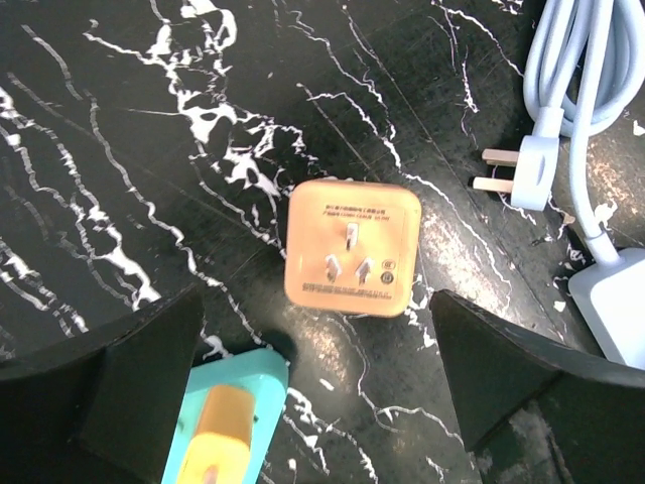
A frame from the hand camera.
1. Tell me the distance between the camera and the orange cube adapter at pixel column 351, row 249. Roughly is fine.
169 mm
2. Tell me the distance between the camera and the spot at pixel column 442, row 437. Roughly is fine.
238 mm
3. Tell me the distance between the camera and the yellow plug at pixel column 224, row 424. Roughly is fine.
176 mm
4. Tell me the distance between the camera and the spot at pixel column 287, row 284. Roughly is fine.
178 mm
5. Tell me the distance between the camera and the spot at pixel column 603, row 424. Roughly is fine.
62 mm
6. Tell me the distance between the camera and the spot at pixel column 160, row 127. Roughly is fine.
232 mm
